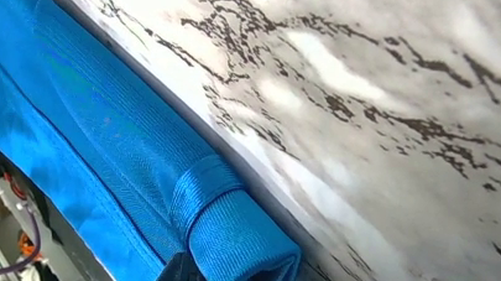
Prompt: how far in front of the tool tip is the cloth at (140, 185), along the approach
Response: 0.3 in

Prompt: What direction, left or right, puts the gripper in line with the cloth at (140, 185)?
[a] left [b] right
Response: a

